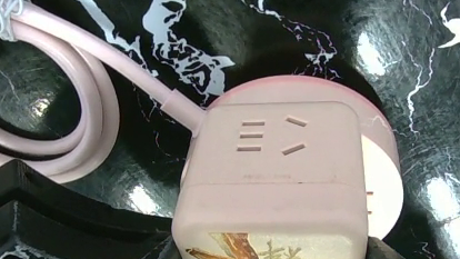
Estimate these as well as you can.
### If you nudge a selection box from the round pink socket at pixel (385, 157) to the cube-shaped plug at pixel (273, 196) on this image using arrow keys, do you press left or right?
left

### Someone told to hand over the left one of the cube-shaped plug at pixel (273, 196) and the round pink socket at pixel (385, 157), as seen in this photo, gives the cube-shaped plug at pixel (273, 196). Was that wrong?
no

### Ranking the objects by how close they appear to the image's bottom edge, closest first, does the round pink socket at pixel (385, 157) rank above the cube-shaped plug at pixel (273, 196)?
no

